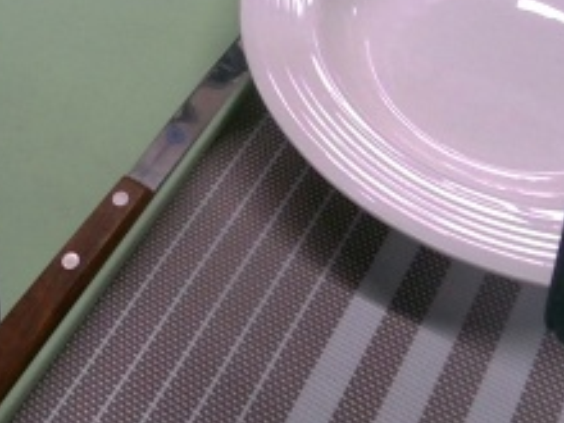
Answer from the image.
* **point (488, 11) or point (224, 398) farther away:** point (488, 11)
* **the striped mat seen at (316, 378) distance from lens:** 18.2 cm
* **range to point (267, 306):** 19.2 cm
* **the wooden-handled knife seen at (98, 249) depth estimate:** 18.6 cm
* **sensor-to-point (211, 370) distance:** 18.2 cm
* **lens-to-point (562, 393) distance:** 18.3 cm
* **the striped mat seen at (316, 378)–the wooden-handled knife seen at (98, 249) distance:** 8.3 cm
* **point (93, 352) range from camera:** 18.2 cm
